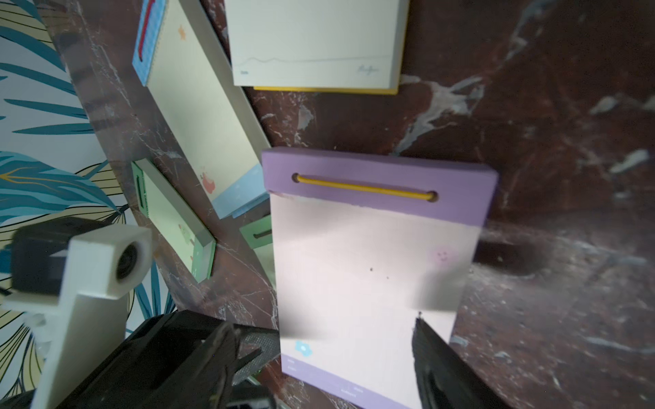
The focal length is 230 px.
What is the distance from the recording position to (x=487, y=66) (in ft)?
0.26

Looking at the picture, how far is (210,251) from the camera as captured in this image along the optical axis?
0.27 metres

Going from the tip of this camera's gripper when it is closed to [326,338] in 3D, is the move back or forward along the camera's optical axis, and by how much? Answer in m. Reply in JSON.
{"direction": "forward", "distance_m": 0.037}

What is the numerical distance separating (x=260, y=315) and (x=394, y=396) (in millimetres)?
181

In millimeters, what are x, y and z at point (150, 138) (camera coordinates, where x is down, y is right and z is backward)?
(-69, -204, -274)

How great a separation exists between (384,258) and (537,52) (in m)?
0.08

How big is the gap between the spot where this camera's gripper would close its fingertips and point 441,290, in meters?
0.05

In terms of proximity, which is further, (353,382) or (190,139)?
(190,139)

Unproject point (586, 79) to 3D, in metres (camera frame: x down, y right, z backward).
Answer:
(-0.034, 0.079, -0.068)

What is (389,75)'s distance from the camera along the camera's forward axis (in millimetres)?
86

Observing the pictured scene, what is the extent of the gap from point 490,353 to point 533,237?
6.6 centimetres

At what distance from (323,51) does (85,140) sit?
57.4cm

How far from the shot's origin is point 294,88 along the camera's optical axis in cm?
12.1

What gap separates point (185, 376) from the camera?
2.61 inches

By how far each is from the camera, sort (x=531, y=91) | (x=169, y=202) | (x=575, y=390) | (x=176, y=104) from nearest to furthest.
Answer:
1. (x=531, y=91)
2. (x=575, y=390)
3. (x=176, y=104)
4. (x=169, y=202)

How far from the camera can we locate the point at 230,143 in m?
0.16

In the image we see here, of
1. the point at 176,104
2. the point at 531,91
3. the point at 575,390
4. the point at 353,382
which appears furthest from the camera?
the point at 176,104

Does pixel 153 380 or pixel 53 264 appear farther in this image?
pixel 153 380

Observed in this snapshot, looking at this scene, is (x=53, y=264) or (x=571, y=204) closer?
(x=571, y=204)

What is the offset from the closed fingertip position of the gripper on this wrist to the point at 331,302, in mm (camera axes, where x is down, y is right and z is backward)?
(0, 4, -27)

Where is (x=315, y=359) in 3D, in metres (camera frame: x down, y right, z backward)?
(0.092, -0.004, -0.143)

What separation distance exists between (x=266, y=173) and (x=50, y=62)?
0.59 meters

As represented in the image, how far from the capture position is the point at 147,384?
135 mm

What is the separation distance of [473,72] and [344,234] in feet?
0.25

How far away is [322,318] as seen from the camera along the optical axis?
0.13 metres

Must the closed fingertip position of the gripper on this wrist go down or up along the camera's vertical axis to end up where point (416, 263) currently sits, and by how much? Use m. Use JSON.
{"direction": "up", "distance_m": 0.026}

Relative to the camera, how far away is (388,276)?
104mm
